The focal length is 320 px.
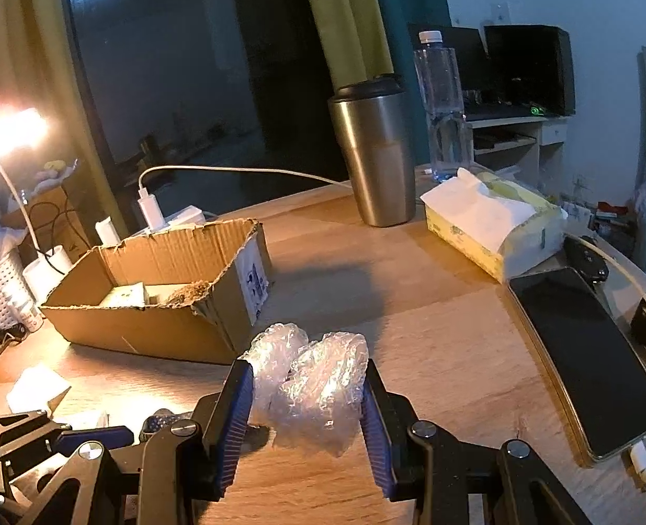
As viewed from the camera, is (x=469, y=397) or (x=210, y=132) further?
(x=210, y=132)

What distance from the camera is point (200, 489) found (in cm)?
6.0

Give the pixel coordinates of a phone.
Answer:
(585, 360)

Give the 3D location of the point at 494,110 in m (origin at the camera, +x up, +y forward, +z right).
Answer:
(0.635, 1.092, 0.712)

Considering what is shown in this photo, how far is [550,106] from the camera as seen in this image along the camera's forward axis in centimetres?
110.1

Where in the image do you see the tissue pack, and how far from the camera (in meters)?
(490,224), 0.236 meters

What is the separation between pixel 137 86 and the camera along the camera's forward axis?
664mm

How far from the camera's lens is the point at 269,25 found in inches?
30.08

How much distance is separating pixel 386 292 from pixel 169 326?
179mm

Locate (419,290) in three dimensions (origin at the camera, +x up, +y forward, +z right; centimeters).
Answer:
(-2.3, 26.5, 8.3)

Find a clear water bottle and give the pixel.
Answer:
[443, 103]

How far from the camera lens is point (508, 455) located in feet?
0.201

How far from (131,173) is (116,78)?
27.9 centimetres

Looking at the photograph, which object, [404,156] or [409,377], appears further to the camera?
[404,156]

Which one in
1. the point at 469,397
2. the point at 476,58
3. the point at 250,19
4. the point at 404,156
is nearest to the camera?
the point at 469,397

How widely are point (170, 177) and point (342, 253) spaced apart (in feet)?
2.227

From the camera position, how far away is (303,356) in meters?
0.123

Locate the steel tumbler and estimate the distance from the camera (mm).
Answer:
(375, 150), 323 mm

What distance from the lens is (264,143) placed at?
905 millimetres

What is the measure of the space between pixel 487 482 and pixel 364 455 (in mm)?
110

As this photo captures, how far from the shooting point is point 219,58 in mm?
754
